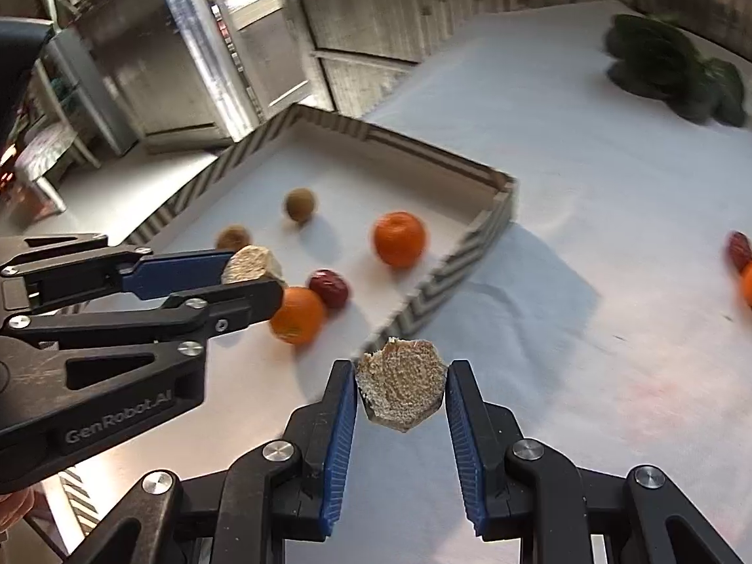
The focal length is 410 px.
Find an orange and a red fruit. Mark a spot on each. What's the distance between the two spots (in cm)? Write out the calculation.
Orange: at (398, 233), depth: about 23.4 cm
Red fruit: at (326, 283), depth: about 23.4 cm
Gap across the image: about 5.1 cm
Depth gap = 23.4 - 23.4 = 0.0 cm
Total distance = sqrt(gap across the image^2 + depth gap^2) = sqrt(5.1^2 + 0.0^2) = 5.1 cm
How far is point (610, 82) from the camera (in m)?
0.345
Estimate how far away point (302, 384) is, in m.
0.218
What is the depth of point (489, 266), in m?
0.244
